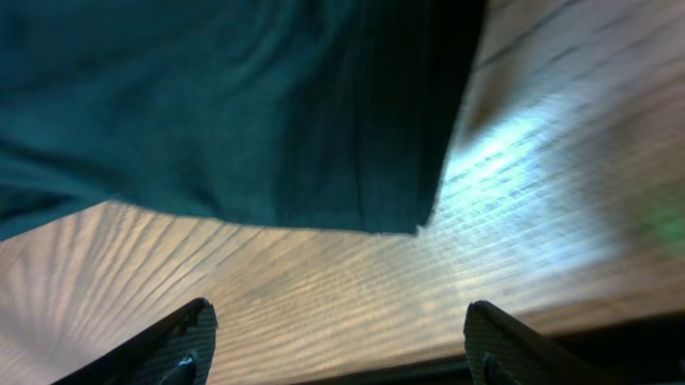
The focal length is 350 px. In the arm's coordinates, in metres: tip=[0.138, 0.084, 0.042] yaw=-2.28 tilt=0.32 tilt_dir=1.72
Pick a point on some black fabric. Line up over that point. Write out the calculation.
Black fabric: pixel (253, 112)
Where the gripper would land: (368, 201)
Gap right in the picture ≈ -0.044 m
Gap up in the picture ≈ 0.031 m
Picture right, in the arm's axes = (cos(yaw), sin(yaw)) = (cos(-2.28), sin(-2.28)) = (-0.651, -0.759)
Picture up, in the arm's axes = (-sin(yaw), cos(yaw)) = (0.759, -0.651)
Move = gap right × picture right + gap up × picture up = -0.044 × (-0.651, -0.759) + 0.031 × (0.759, -0.651) = (0.052, 0.013) m
Goal = tip + move = (0.138, 0.084) + (0.052, 0.013) = (0.190, 0.097) m
Distance to move = √(0.052² + 0.013²) = 0.054 m
Already lined up (within 0.02 m)? 0.054 ≥ 0.02, so no
